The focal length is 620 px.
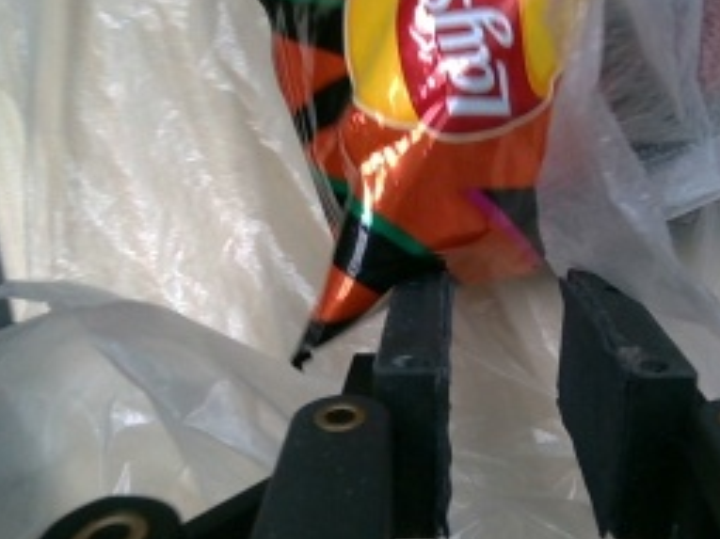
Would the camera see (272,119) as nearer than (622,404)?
No

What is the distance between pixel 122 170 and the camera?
168 millimetres

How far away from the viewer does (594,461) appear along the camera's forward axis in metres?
0.078

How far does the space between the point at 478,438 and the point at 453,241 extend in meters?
0.045

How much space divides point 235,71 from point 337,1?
89 millimetres

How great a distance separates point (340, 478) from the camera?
2.40 inches

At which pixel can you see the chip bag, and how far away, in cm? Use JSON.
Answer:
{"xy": [441, 63], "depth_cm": 8.4}

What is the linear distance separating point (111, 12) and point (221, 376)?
0.118m

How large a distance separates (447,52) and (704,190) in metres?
0.078

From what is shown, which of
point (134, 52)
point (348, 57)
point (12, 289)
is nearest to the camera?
point (348, 57)

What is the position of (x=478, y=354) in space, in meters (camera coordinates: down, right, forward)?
(0.018, 0.025, 0.126)

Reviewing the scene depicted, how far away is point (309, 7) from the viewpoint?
94 mm

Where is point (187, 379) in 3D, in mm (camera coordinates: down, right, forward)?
(24, -36, 137)

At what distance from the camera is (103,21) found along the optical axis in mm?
187

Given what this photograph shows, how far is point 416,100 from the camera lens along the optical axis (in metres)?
0.086

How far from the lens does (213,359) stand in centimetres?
13.8

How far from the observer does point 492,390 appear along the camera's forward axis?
4.80 inches

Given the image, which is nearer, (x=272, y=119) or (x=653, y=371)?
(x=653, y=371)
